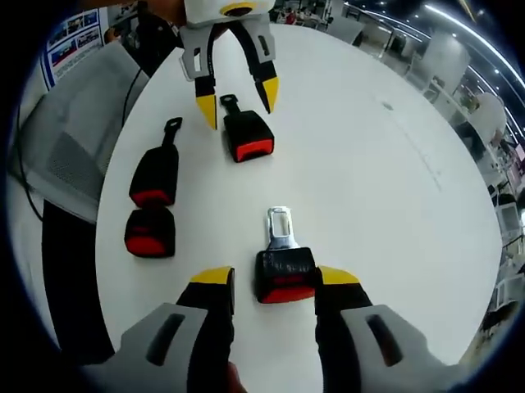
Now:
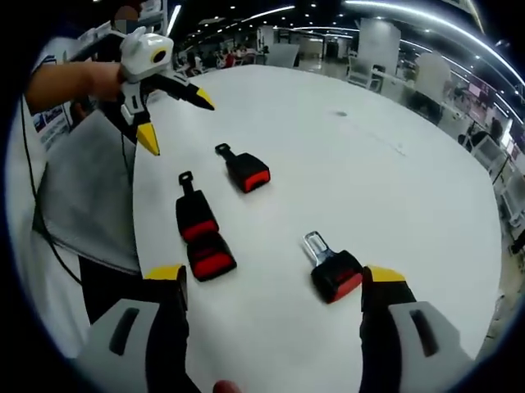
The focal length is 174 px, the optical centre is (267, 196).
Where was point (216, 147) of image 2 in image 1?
[222, 97]
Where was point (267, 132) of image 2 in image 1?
[293, 96]
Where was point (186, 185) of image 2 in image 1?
[169, 134]
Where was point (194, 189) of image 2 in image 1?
[174, 142]
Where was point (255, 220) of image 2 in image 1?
[222, 206]
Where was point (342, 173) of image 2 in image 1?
[365, 181]
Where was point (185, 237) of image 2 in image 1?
[134, 200]
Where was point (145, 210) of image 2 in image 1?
[123, 153]
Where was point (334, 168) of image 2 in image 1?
[357, 171]
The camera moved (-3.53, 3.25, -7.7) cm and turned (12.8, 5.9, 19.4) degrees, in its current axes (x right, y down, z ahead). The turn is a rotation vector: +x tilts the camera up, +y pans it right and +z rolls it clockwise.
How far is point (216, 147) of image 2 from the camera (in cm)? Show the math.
In image 1: (222, 97)
Lens distortion: too large to triangulate
Estimated depth ≈ 36.0 cm
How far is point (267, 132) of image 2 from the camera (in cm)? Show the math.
In image 1: (293, 96)
Lens distortion: too large to triangulate
Estimated depth ≈ 40.9 cm
